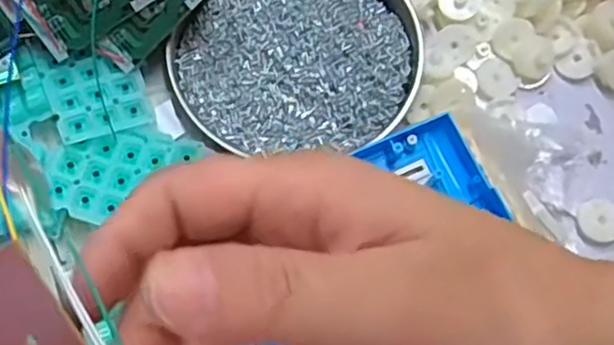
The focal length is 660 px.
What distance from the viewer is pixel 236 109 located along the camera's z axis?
36.3 cm

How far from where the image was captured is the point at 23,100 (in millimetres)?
340

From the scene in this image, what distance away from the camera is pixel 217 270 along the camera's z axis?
0.448 ft

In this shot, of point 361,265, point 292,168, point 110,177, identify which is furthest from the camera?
point 110,177

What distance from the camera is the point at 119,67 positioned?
0.346 meters

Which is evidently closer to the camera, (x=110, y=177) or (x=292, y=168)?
(x=292, y=168)

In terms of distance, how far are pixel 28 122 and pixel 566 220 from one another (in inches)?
11.48

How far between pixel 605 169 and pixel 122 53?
0.270m

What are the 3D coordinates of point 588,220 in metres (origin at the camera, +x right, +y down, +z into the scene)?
(0.148, 0.025, 0.359)

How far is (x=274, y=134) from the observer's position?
1.186 feet

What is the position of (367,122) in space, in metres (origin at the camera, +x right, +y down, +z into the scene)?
(0.032, -0.027, 0.363)

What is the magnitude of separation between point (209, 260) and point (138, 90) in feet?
0.754

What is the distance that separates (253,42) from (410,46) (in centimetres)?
8.8

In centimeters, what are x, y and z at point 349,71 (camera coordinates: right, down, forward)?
(2.3, -5.6, 36.9)

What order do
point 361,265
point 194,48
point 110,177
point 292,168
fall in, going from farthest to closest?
point 194,48
point 110,177
point 292,168
point 361,265

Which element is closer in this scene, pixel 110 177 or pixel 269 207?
pixel 269 207

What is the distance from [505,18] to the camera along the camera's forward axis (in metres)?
0.382

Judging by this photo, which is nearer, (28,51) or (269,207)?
(269,207)

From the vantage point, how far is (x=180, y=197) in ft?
0.559

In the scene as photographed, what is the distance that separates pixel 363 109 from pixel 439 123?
4.9 cm

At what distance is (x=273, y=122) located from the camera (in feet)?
1.194

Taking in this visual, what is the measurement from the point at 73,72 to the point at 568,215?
0.902 ft

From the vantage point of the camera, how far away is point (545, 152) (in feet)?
1.190
